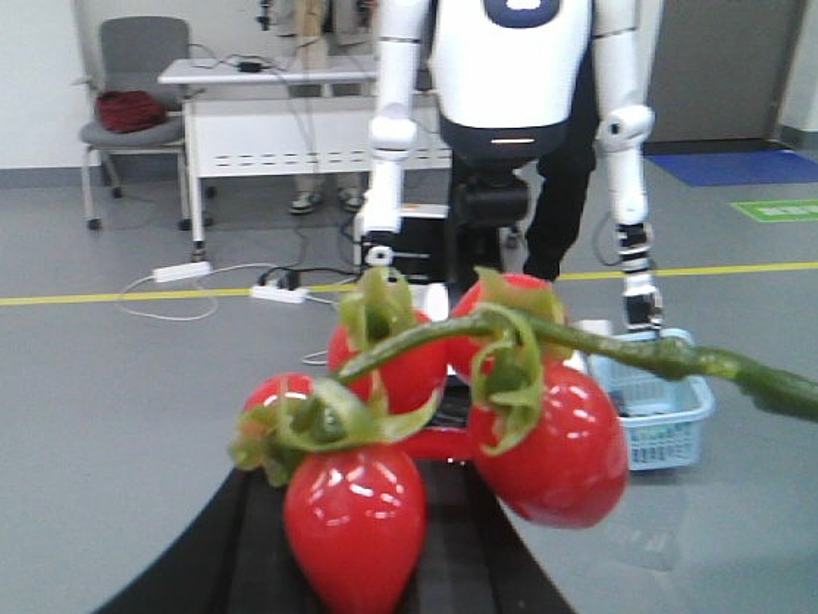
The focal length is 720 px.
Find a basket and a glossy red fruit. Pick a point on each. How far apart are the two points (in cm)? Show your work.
Basket: pixel (655, 439), depth ≈ 172.5 cm
Glossy red fruit: pixel (354, 503), depth ≈ 9.2 cm
Difference in the image plane ≈ 75.4 cm
Depth difference = 172.5 - 9.2 = 163.3 cm
Straight-line distance = √(difference in the image plane² + depth difference²) = √(75.4² + 163.3²) = 179.9 cm
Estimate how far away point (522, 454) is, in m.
0.103
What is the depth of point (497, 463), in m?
0.104
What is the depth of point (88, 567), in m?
1.615
